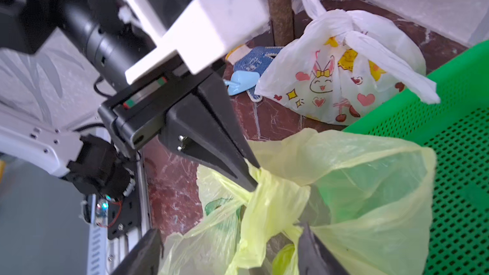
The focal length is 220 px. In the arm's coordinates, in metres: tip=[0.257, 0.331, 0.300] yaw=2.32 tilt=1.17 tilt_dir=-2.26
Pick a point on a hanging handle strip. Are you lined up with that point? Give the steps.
Hanging handle strip: pixel (256, 240)
Going straight down, the gripper lands at: (257, 259)
Gap right in the picture ≈ 0.002 m
Gap up in the picture ≈ 0.009 m
Picture right, in the arm's axes = (cos(yaw), sin(yaw)) = (cos(2.32), sin(2.32)) = (-0.681, 0.732)
Picture up, in the arm's axes = (-sin(yaw), cos(yaw)) = (-0.732, -0.681)
Move = gap right · picture right + gap up · picture up = 0.002 · (-0.681, 0.732) + 0.009 · (-0.732, -0.681) = (-0.008, -0.005) m
Goal = tip + move = (0.257, 0.331) + (-0.008, -0.005) = (0.249, 0.326) m
Distance to move = √((-0.008)² + (-0.005)²) = 0.009 m
Lined up (within 0.02 m)? 0.009 < 0.02, so yes
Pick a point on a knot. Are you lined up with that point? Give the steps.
Knot: pixel (343, 26)
Going straight down, the gripper lands at: (257, 259)
Gap right in the picture ≈ 0.151 m
Gap up in the picture ≈ 0.301 m
Picture right, in the arm's axes = (cos(yaw), sin(yaw)) = (cos(2.32), sin(2.32)) = (-0.681, 0.732)
Picture up, in the arm's axes = (-sin(yaw), cos(yaw)) = (-0.732, -0.681)
Move = gap right · picture right + gap up · picture up = 0.151 · (-0.681, 0.732) + 0.301 · (-0.732, -0.681) = (-0.323, -0.094) m
Goal = tip + move = (0.257, 0.331) + (-0.323, -0.094) = (-0.066, 0.237) m
Distance to move = √((-0.323)² + (-0.094)²) = 0.336 m
Lined up (within 0.02 m)? 0.336 ≥ 0.02, so no
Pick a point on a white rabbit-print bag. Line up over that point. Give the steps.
White rabbit-print bag: pixel (340, 77)
Going straight down, the gripper lands at: (257, 259)
Gap right in the picture ≈ 0.141 m
Gap up in the picture ≈ 0.266 m
Picture right, in the arm's axes = (cos(yaw), sin(yaw)) = (cos(2.32), sin(2.32)) = (-0.681, 0.732)
Picture up, in the arm's axes = (-sin(yaw), cos(yaw)) = (-0.732, -0.681)
Move = gap right · picture right + gap up · picture up = 0.141 · (-0.681, 0.732) + 0.266 · (-0.732, -0.681) = (-0.291, -0.078) m
Goal = tip + move = (0.257, 0.331) + (-0.291, -0.078) = (-0.034, 0.253) m
Distance to move = √((-0.291)² + (-0.078)²) = 0.301 m
Already lined up (within 0.02 m)? 0.301 ≥ 0.02, so no
